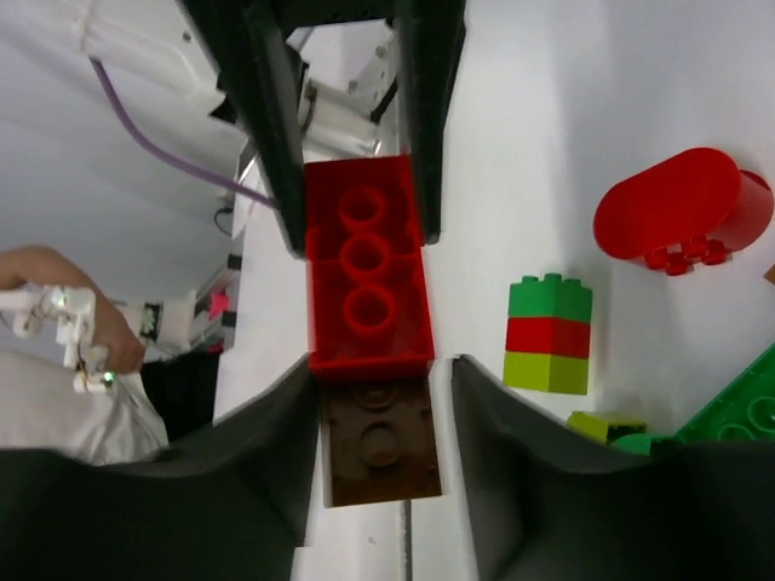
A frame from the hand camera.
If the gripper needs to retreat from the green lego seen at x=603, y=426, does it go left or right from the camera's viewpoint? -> left
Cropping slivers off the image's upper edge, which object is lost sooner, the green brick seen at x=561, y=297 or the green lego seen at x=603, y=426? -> the green brick
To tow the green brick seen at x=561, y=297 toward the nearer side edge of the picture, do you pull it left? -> no
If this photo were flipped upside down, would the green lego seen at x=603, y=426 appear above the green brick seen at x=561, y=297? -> yes
